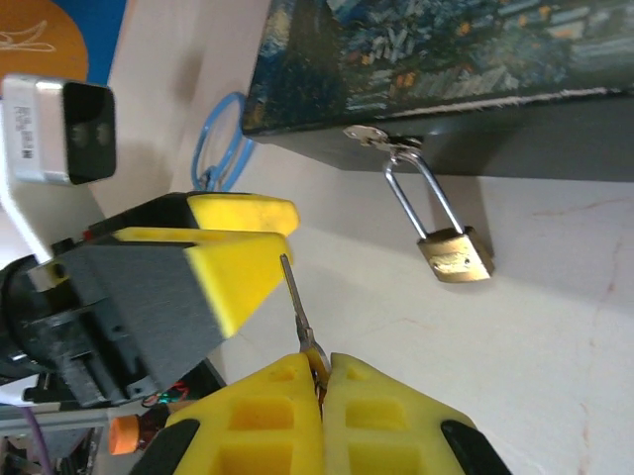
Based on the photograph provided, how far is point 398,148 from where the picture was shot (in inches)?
6.56

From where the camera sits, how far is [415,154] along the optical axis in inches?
6.75

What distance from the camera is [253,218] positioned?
0.219m

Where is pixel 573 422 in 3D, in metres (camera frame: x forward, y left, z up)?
(0.152, -0.102, -0.073)

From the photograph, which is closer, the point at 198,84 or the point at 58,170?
the point at 58,170

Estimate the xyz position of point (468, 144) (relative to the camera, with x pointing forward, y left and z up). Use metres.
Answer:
(0.150, -0.059, 0.036)

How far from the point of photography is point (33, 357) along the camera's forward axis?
173mm

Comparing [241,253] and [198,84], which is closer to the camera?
[241,253]

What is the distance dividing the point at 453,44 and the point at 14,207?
0.569 ft

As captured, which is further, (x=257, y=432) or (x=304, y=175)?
(x=304, y=175)

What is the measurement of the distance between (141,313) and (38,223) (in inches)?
2.77

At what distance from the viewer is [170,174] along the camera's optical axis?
0.733 metres

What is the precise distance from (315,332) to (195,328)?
0.555ft

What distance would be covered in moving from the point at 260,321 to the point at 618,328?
0.273 m

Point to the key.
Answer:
(301, 307)

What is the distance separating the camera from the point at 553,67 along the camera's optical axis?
0.318ft

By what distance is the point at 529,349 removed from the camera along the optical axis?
169 mm

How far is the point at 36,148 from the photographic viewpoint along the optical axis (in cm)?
15.5
